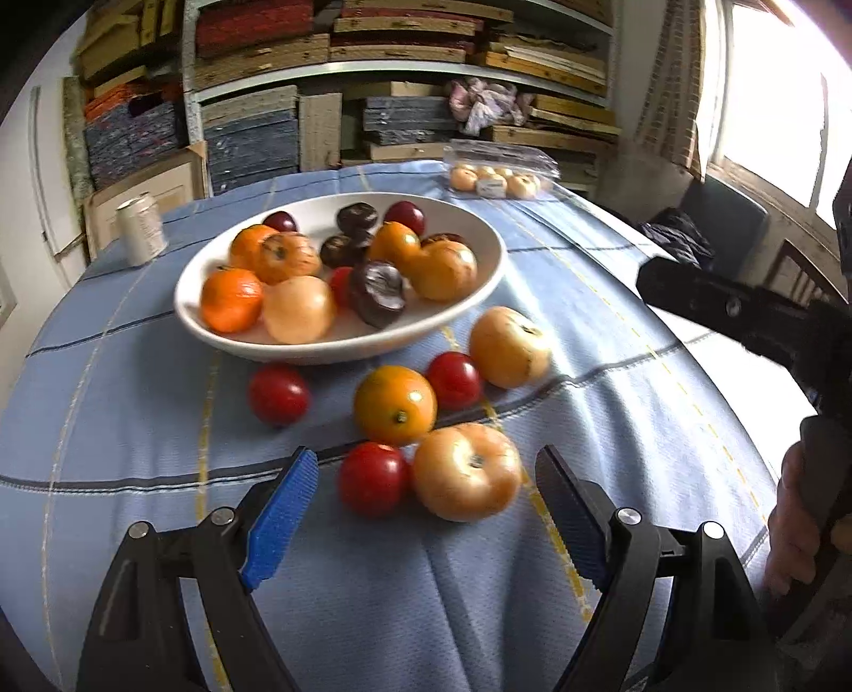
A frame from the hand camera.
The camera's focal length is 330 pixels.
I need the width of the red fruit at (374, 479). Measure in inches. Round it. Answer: about 1 inch
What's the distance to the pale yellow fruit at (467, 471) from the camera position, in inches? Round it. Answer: about 5 inches
